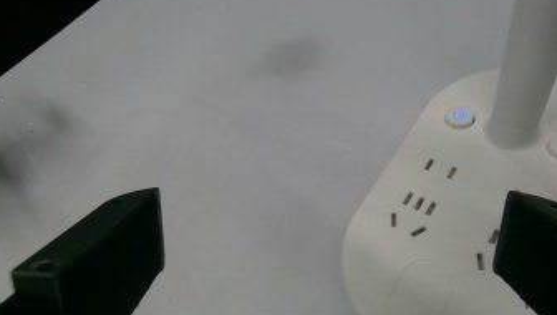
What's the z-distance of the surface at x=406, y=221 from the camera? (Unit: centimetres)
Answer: 17.9 cm
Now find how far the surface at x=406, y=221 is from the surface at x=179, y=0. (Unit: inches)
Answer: 17.0 in
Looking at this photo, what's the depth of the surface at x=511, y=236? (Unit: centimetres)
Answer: 8.4 cm
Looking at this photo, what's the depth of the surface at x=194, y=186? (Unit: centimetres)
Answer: 28.6 cm
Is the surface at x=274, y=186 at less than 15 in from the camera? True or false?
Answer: true
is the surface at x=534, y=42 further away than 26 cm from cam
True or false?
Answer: false
